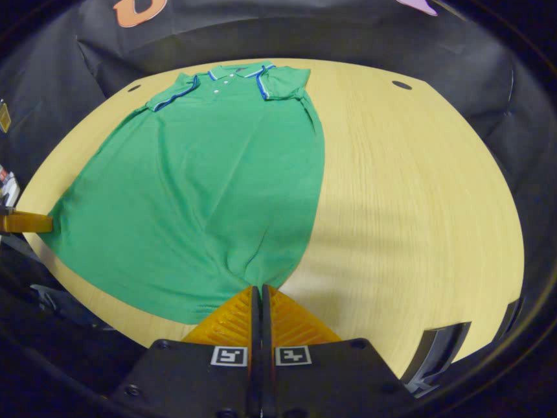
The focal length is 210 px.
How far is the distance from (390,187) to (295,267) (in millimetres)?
138

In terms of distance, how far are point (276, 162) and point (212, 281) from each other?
0.15 metres

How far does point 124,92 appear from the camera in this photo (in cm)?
46.7

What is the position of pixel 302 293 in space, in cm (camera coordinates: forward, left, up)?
(14.8, -1.9, -7.3)

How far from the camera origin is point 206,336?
77 millimetres

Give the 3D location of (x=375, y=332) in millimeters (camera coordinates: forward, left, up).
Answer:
(124, -80, -110)

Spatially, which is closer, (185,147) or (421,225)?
(421,225)

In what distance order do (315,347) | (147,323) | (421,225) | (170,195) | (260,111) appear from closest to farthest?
(315,347) < (147,323) < (421,225) < (170,195) < (260,111)

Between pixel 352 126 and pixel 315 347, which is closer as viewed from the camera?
pixel 315 347

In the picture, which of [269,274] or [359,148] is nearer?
[269,274]

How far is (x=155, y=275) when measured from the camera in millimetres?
155

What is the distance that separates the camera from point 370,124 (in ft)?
0.86

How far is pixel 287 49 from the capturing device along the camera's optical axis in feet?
1.53

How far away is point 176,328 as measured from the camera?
130 millimetres

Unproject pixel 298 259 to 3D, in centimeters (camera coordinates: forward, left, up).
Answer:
(16.3, -1.6, -4.6)

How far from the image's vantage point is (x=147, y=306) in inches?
5.45

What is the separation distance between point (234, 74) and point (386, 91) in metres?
0.35

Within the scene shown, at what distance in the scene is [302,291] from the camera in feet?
0.49

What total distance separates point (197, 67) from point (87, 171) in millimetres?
544

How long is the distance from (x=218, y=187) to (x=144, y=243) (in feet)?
0.33

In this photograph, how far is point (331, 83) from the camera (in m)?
0.35

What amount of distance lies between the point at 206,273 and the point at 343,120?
279 mm

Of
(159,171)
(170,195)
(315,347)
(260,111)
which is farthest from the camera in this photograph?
(260,111)
